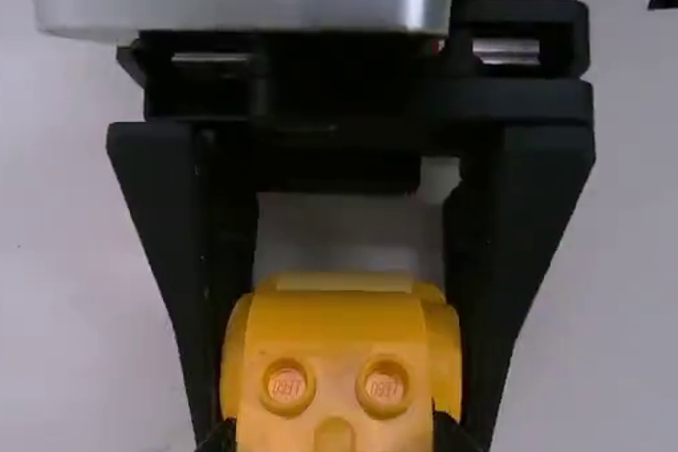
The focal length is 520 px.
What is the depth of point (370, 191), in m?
0.157
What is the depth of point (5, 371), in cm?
15.3
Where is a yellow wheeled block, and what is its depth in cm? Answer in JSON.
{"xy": [340, 362], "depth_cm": 8.8}
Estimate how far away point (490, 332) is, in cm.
10.9
